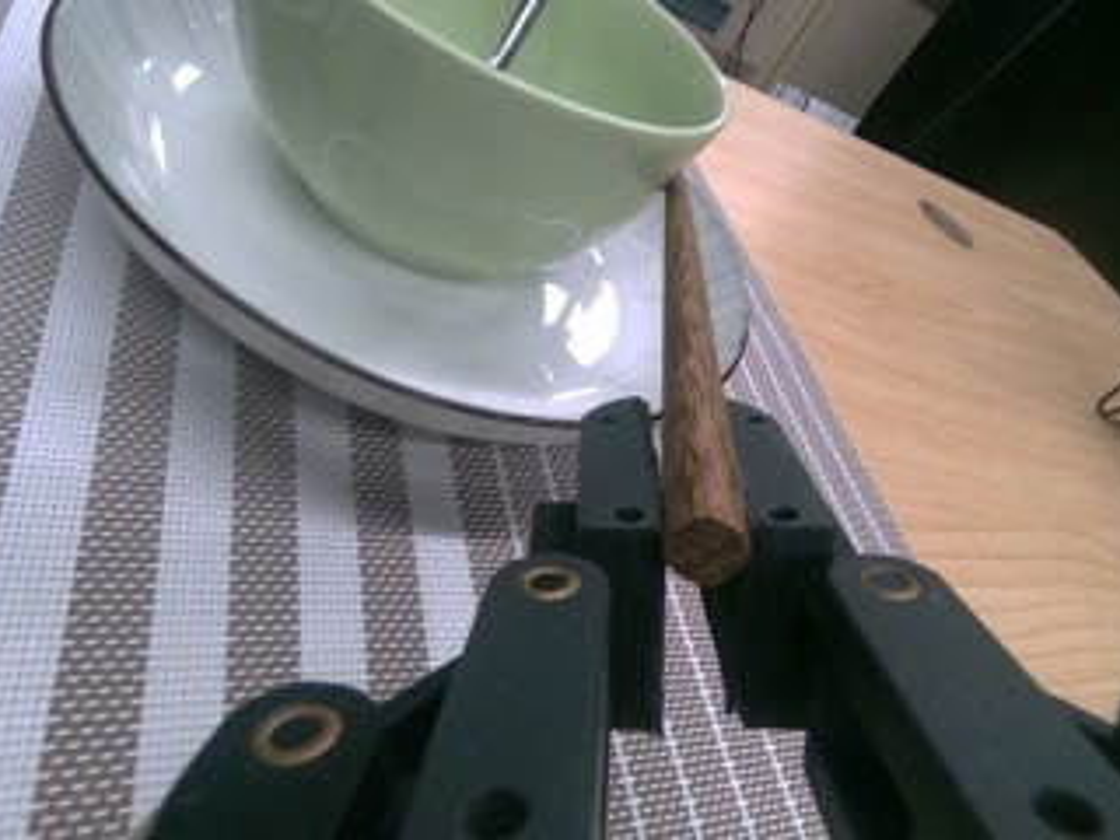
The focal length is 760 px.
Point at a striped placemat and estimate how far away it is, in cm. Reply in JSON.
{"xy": [159, 537], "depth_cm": 13.0}
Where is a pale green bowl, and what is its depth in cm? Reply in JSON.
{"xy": [477, 166], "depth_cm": 15.3}
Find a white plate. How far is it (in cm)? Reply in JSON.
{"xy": [477, 358], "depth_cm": 18.9}
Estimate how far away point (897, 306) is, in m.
0.38
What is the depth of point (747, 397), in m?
0.25
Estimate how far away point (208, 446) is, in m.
0.15
